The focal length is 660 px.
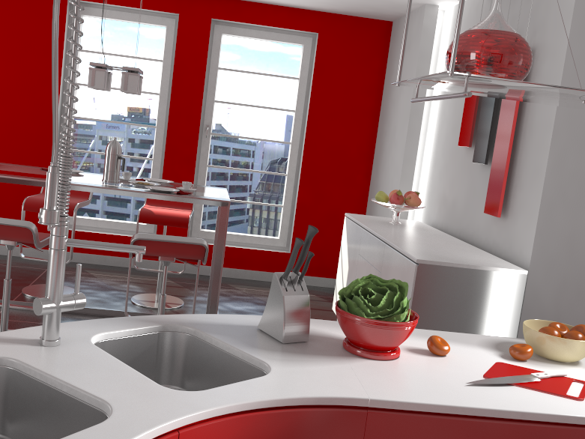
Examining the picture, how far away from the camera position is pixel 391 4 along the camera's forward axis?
18.1ft

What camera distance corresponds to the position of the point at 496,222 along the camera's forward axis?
13.7 ft

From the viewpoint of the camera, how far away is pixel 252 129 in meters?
6.37

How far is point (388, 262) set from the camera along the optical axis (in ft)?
13.1

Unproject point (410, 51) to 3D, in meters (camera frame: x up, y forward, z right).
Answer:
(1.42, 5.63, 0.99)

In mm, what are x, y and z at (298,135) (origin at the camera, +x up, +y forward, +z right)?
(808, 6422, 56)

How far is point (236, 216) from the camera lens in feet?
21.2

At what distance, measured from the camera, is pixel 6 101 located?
5.93 m

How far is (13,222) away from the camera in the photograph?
3.24 m

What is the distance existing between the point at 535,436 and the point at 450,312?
2.00 m

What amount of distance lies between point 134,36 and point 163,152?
3.64ft

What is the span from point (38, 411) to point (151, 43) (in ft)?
17.1

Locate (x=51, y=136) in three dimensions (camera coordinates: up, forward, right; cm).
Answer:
(76, 602, -222)

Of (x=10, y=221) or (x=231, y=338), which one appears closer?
(x=231, y=338)

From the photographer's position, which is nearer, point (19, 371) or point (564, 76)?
point (19, 371)

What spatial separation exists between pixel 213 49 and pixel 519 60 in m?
4.89

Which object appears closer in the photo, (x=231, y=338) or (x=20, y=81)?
(x=231, y=338)

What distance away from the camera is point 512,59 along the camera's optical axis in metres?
1.64

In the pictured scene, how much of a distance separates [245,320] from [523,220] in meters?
2.37

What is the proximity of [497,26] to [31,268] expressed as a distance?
504 cm

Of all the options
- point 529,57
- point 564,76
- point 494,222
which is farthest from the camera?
point 494,222

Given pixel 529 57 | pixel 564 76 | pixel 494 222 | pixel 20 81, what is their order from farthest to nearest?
1. pixel 20 81
2. pixel 494 222
3. pixel 564 76
4. pixel 529 57

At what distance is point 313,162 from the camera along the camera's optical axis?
20.9ft
